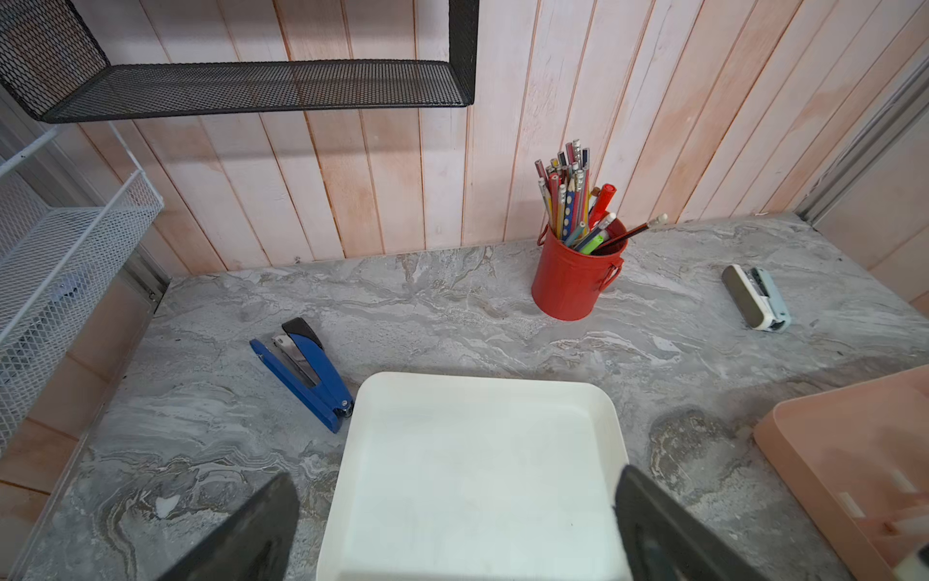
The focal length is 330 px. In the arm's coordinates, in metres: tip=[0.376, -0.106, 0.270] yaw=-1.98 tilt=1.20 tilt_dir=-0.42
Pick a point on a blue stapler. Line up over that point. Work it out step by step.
Blue stapler: at (327, 398)
Where the gripper would land: (452, 565)
Offset right in the picture ≈ -0.135 m
Offset up in the picture ≈ 0.132 m
Picture right, in the arm's axes = (cos(yaw), sin(yaw)) = (cos(-1.98), sin(-1.98)) = (-0.398, -0.917)
Picture up, in the arm's axes = (-sin(yaw), cos(yaw)) = (0.917, -0.398)
Move = offset right × picture right + offset up × picture up = -0.135 × (-0.398, -0.917) + 0.132 × (0.917, -0.398) = (0.175, 0.071) m
Goal = tip + move = (0.376, -0.106) + (0.175, 0.071) = (0.551, -0.035) m
Distance to move = √(0.175² + 0.071²) = 0.189 m
Lined up before the move (within 0.02 m)? 0.189 ≥ 0.02, so no
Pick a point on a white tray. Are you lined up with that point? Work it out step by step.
White tray: at (479, 475)
Where the gripper would land: (452, 565)
Offset right in the picture ≈ 0.026 m
Offset up in the picture ≈ 0.067 m
Picture right, in the arm's axes = (cos(yaw), sin(yaw)) = (cos(-1.98), sin(-1.98)) = (-0.398, -0.917)
Picture up, in the arm's axes = (-sin(yaw), cos(yaw)) = (0.917, -0.398)
Move = offset right × picture right + offset up × picture up = 0.026 × (-0.398, -0.917) + 0.067 × (0.917, -0.398) = (0.051, -0.051) m
Goal = tip + move = (0.376, -0.106) + (0.051, -0.051) = (0.427, -0.157) m
Distance to move = √(0.051² + (-0.051)²) = 0.072 m
Lined up (within 0.02 m)? 0.072 ≥ 0.02, so no
